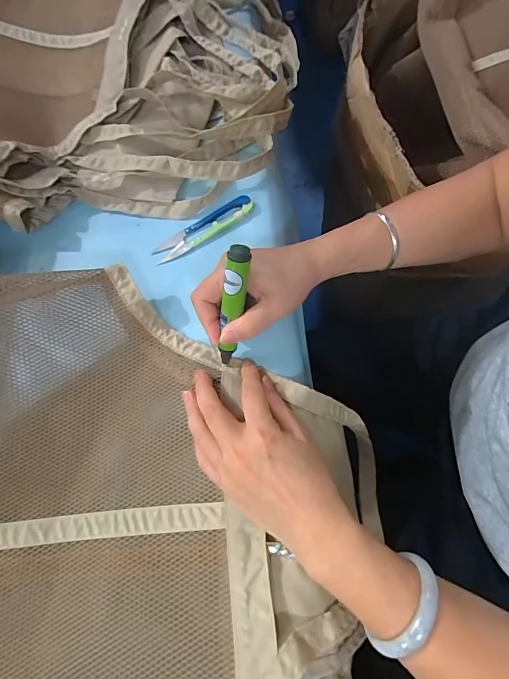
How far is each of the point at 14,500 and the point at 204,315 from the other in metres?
0.239

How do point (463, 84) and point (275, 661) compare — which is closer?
point (275, 661)

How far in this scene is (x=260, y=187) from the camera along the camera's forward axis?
39.9 cm

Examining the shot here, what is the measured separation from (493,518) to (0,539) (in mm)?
466

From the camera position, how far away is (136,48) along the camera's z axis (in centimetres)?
42.8

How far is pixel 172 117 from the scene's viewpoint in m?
0.406

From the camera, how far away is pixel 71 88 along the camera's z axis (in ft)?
1.432

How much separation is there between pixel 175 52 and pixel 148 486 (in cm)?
49.5

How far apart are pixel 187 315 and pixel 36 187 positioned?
22.4 cm

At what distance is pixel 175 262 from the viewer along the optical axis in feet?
1.270

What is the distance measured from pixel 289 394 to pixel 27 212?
0.342 m

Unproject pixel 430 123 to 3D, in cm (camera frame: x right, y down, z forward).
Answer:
(29.7, -36.6, 61.1)

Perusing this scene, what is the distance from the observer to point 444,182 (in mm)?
346

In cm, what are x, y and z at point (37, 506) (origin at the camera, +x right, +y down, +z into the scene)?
(-19.4, 14.8, 31.9)

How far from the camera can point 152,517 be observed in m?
0.310

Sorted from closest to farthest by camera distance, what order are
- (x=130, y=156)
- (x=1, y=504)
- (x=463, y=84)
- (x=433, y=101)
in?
(x=1, y=504)
(x=130, y=156)
(x=463, y=84)
(x=433, y=101)

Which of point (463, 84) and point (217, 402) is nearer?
point (217, 402)

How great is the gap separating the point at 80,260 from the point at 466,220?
40.1cm

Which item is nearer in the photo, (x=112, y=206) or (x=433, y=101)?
(x=112, y=206)

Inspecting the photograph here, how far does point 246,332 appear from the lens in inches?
11.80

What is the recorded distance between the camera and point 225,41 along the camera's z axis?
46.5 centimetres

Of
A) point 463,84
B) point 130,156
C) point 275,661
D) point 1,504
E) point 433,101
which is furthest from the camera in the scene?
point 433,101

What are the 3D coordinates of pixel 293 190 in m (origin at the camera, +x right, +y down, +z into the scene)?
(0.132, -0.518, 1.248)
